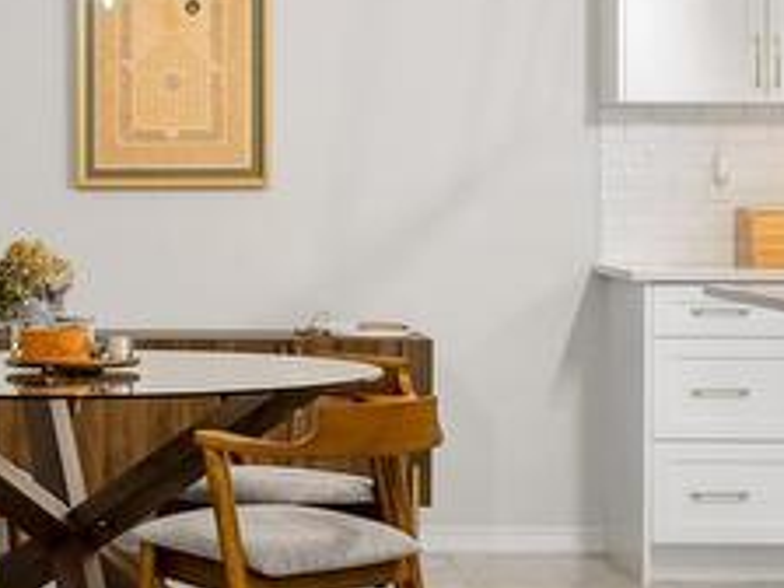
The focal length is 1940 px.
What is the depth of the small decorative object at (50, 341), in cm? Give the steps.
Edges: (15, 347), (95, 342)
Actual size ≈ 18.1 cm
Size in pixels = √((95 - 15)² + (347 - 342)²) = 80 px
Depth = focal length × actual size / size in pixels = 1940 × 18.1 / 80 = 438.9 cm
